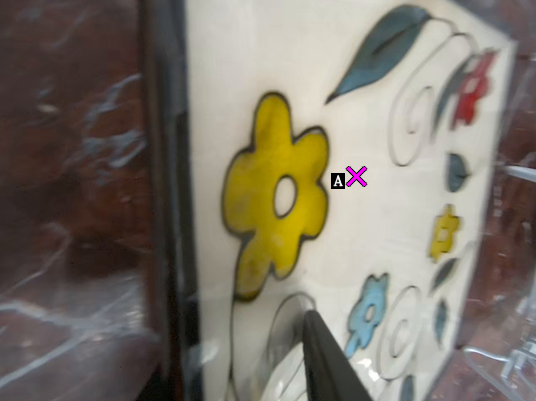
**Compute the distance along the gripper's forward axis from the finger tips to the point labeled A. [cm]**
4.1 cm

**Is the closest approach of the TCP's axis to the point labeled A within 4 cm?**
No

